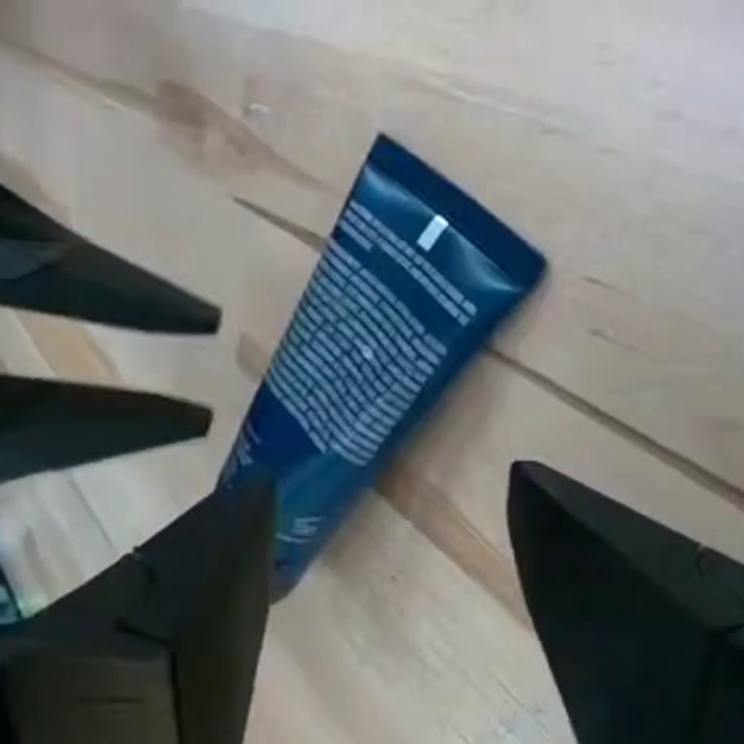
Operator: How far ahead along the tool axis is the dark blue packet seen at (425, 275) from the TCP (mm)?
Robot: 26 millimeters
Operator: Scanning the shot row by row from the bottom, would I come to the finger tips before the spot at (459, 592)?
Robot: no
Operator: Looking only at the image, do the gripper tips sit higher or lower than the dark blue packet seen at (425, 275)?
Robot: lower
